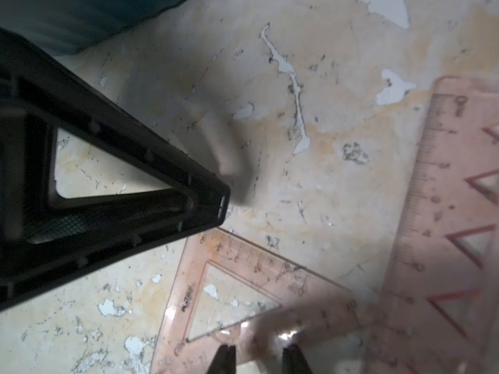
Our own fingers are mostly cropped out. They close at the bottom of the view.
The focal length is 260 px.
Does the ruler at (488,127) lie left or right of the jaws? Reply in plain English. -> The answer is right.
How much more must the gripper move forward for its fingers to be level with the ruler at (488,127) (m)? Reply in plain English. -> 0.017 m more.
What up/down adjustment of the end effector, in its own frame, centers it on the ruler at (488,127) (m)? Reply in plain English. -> Shift 0.075 m up.
